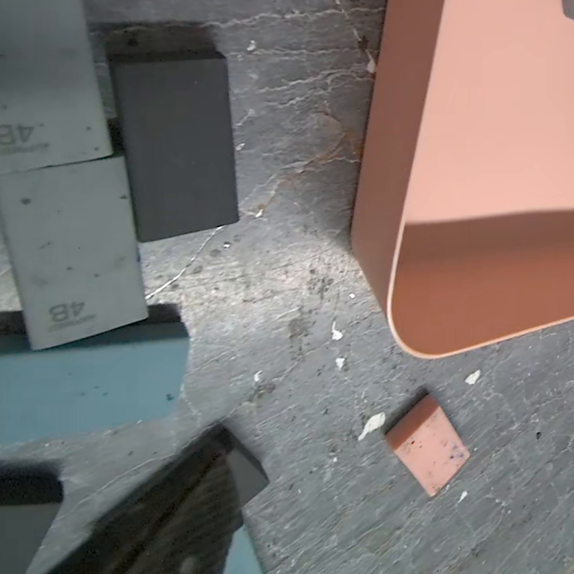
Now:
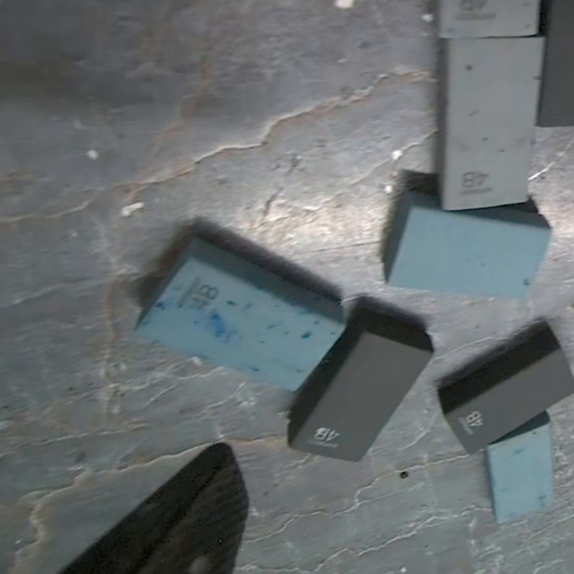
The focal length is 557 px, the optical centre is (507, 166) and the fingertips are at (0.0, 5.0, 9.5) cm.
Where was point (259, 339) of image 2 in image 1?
out of view
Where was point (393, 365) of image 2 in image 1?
[3, 533]
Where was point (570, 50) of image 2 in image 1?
[158, 164]
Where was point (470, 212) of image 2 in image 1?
[70, 345]
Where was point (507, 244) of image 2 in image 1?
[132, 366]
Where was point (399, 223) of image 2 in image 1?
out of view
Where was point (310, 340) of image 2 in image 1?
out of view
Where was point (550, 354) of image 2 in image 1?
[217, 464]
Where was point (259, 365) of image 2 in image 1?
out of view
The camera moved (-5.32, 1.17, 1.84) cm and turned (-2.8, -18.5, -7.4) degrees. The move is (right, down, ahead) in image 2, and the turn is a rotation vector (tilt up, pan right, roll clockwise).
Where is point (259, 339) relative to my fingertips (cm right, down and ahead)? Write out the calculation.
Match in image 1: out of view, so can't triangulate
Estimated depth ≈ 14.6 cm
Right of the camera ≈ -6.5 cm
Down from the camera ≈ 4.3 cm
From the fingertips = (right, down, depth) − fingertips = (-6.5, 4.3, 14.6) − (0.0, 5.0, 9.5) = (-6.5, -0.7, 5.1) cm
Would the fingertips close on that exact spot? no
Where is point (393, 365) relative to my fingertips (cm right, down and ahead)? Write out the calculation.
Match in image 1: (3, 533)
Lens distortion: small
With the camera's turn undone = (3, 533) rotated by (2.8, 18.5, 7.4) degrees = (241, 386)
Shift in x = 241 − 393 = -152 px
Pixels from centre = 241 − 507 = -266 px
Depth = (focal length × move right − pixels from centre × move ahead) / shift = (557 × (-5.32) − (-266) × 1.84) / (-152) = (-2963.24 − (-489.44)) / (-152) = -2473.8 / (-152) = 16.3 cm
Right of the camera ≈ -3.3 cm
Down from the camera ≈ 5.5 cm
From the fingertips = (right, down, depth) − fingertips = (-3.3, 5.5, 16.3) − (0.0, 5.0, 9.5) = (-3.3, 0.5, 6.8) cm
Would the fingertips close on that exact spot? no
